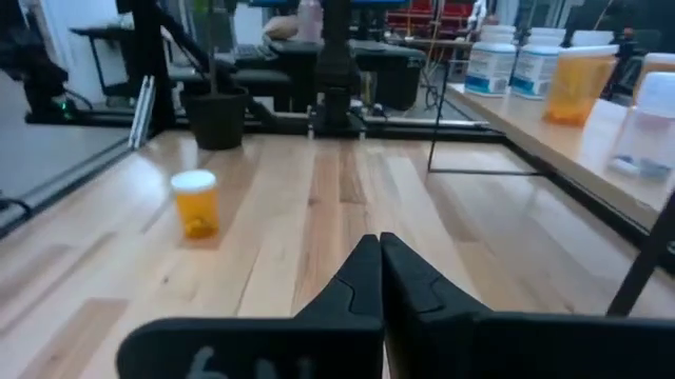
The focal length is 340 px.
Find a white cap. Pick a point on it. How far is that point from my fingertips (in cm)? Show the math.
Where the fingertips would meet: pixel (373, 250), depth ≈ 10.9 cm
White cap: pixel (191, 182), depth ≈ 36.2 cm
Forward = object depth - fingertip depth = 36.2 - 10.9 = 25.3 cm
Right of the fingertips ≈ -16.8 cm
Down from the fingertips ≈ -2.8 cm
Distance = √(forward² + right² + down²) = √(25.3² + (-16.8)² + (-2.8)²) = 30.5 cm
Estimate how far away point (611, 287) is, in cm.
34.0
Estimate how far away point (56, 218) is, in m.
0.41
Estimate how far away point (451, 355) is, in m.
0.05
